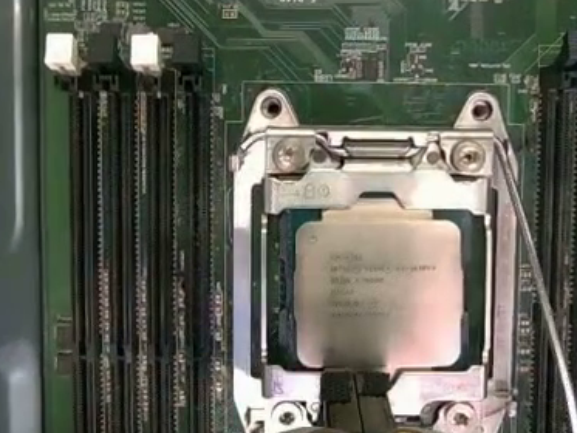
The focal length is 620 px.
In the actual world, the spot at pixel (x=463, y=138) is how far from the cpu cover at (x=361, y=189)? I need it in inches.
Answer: 1.2
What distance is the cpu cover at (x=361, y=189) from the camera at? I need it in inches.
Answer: 6.2
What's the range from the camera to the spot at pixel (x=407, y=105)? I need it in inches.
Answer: 6.3
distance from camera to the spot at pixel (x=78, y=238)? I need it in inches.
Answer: 6.6
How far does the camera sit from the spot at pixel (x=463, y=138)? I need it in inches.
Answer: 6.1
